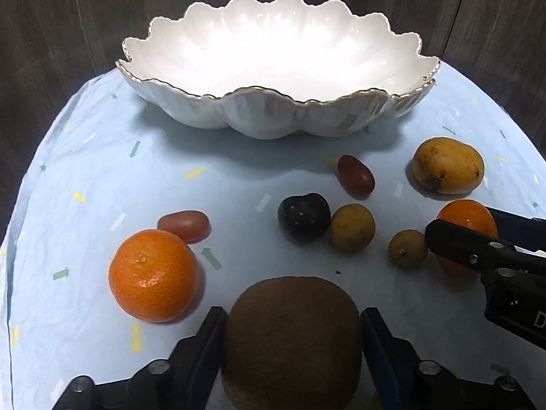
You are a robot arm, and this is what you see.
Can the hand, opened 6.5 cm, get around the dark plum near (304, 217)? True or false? true
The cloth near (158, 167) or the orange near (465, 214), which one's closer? the orange
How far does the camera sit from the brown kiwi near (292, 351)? around 8 cm
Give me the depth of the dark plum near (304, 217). around 15 cm
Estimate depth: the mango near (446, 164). around 17 cm
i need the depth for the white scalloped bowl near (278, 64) around 27 cm
